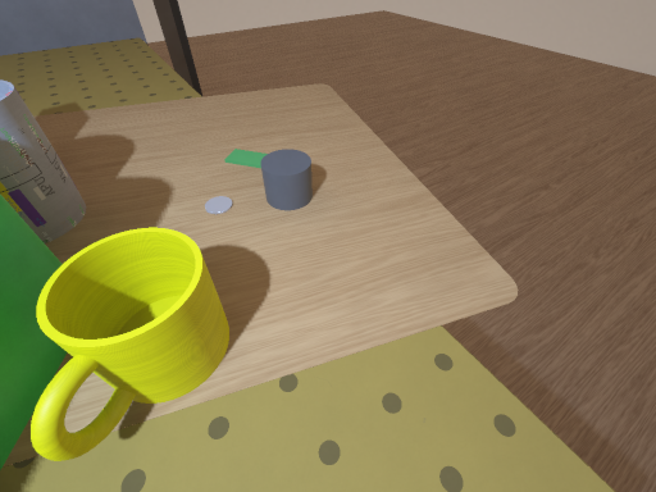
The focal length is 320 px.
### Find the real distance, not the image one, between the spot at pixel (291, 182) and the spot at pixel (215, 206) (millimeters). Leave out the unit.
76

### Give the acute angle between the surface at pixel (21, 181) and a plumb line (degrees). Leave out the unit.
2

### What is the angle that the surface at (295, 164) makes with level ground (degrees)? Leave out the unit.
0

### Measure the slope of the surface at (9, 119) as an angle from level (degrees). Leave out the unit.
90

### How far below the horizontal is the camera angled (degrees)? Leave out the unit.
45

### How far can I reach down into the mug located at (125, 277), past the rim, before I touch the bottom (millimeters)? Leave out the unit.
57

